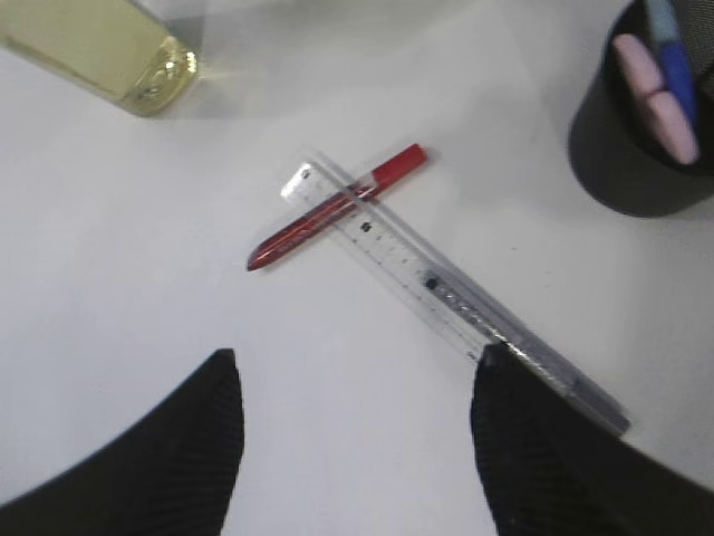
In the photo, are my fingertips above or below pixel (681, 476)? above
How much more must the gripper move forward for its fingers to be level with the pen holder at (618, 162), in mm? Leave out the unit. 128
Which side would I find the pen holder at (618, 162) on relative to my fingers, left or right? right
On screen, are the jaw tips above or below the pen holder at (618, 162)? below
